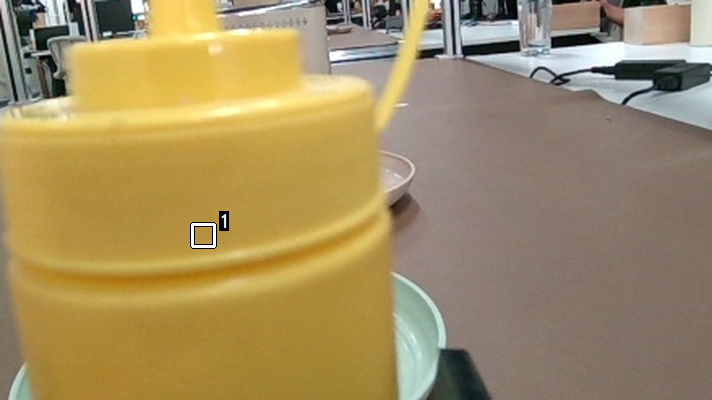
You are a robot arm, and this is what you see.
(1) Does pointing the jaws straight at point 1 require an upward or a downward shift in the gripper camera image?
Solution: up
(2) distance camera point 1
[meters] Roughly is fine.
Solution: 0.09
